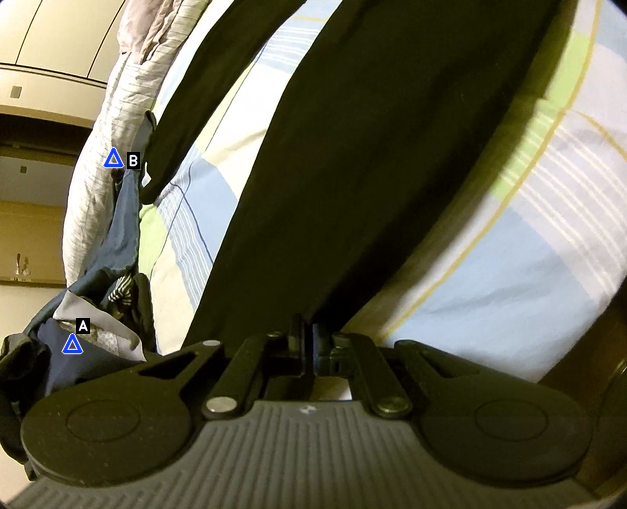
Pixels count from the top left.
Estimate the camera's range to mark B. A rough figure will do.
0.60 meters.
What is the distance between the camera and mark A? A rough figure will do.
0.34 meters.
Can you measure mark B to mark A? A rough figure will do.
0.50 meters.
